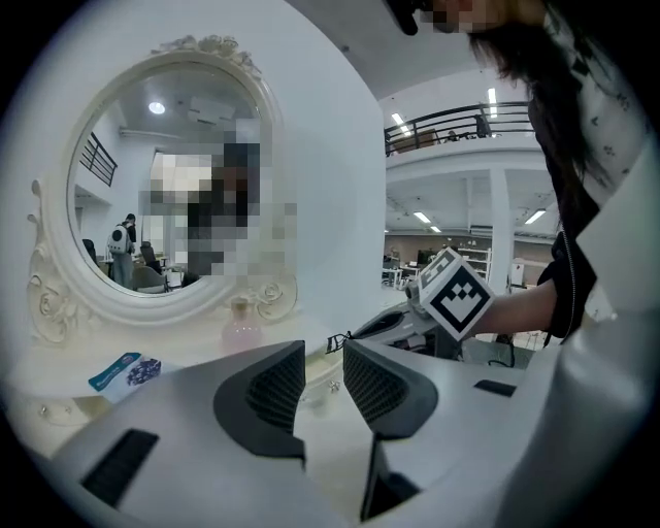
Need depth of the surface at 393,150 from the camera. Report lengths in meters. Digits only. 2.706
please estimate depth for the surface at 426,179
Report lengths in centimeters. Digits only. 227.7
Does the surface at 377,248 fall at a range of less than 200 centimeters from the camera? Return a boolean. true
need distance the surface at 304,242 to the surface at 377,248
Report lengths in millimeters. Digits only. 477
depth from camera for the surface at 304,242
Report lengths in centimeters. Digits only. 42.9
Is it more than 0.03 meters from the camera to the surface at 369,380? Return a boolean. true
